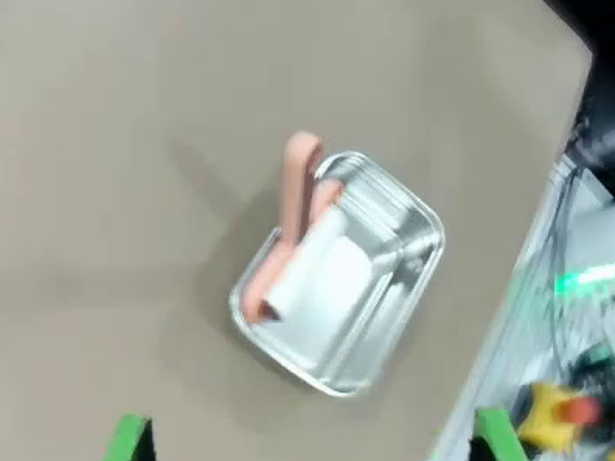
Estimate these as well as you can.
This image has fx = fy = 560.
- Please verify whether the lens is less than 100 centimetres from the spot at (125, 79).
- yes
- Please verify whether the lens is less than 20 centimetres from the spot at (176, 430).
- no
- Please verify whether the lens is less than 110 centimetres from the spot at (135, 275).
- yes
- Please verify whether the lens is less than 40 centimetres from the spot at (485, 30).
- no
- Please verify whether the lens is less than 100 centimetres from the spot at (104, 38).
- yes
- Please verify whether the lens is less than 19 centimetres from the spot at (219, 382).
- no
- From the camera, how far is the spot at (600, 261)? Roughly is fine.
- roughly 78 centimetres
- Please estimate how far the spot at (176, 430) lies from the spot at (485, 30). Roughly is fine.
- roughly 59 centimetres
